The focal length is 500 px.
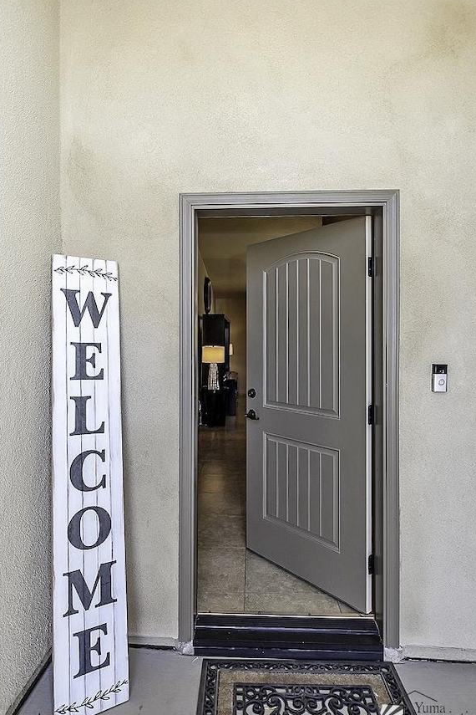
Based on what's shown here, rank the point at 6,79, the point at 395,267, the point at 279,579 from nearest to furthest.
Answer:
1. the point at 6,79
2. the point at 395,267
3. the point at 279,579

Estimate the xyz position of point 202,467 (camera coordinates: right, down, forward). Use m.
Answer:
(-0.42, 1.30, 6.03)

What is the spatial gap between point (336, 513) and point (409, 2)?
100 inches

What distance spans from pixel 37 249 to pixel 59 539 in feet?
3.93

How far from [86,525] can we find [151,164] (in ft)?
5.37

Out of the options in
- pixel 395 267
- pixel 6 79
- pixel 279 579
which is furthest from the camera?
pixel 279 579

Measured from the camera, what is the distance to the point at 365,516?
2.57 m

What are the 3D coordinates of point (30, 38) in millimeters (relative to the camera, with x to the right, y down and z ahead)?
(-873, -1342, 2053)

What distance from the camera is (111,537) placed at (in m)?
2.10

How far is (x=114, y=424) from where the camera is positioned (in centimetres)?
215

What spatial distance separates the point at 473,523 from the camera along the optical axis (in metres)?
2.33

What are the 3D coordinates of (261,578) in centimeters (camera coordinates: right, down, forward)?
(14, 132, 306)

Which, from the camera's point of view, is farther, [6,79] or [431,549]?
[431,549]

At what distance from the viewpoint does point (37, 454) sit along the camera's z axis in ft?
7.10

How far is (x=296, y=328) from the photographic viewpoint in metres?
2.99

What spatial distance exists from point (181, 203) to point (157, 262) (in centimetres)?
30

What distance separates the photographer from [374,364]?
100 inches

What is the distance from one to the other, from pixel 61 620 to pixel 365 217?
2234mm

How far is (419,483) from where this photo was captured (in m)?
2.33

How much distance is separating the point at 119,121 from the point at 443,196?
5.12ft

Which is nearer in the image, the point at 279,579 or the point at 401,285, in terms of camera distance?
the point at 401,285

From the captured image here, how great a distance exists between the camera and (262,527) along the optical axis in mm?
3284
